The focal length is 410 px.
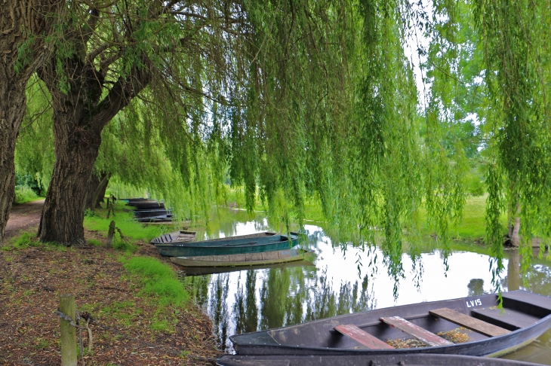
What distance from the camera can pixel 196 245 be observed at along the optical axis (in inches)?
430

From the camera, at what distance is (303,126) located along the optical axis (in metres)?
3.82

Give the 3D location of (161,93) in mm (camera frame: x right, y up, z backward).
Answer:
(-1335, 1060, -4766)

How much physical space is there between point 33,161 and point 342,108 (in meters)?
9.63

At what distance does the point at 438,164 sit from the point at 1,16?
3.60 meters

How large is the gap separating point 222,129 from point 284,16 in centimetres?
219

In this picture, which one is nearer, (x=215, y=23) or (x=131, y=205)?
(x=215, y=23)

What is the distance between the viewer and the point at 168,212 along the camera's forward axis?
20.7 m

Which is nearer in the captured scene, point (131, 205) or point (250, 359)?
point (250, 359)

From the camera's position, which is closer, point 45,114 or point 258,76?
point 258,76

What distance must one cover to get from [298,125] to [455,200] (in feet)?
4.94

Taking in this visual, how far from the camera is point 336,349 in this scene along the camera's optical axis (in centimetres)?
419

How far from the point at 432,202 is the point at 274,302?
17.1ft

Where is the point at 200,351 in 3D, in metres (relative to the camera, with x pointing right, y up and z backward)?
(-0.92, -2.06, -4.96)

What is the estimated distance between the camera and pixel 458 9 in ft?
10.2

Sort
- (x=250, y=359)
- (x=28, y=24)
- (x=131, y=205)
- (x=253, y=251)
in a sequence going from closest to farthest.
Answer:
(x=28, y=24)
(x=250, y=359)
(x=253, y=251)
(x=131, y=205)

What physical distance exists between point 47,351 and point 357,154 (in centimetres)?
333

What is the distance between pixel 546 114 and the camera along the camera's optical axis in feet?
7.78

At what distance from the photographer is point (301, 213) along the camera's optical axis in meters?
3.96

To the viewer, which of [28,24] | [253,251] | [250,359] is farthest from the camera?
[253,251]

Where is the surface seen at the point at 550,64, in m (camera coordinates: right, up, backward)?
(1.83, 0.79, -2.70)

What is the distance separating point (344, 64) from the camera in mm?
3371

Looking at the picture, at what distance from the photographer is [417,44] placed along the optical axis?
3.14m
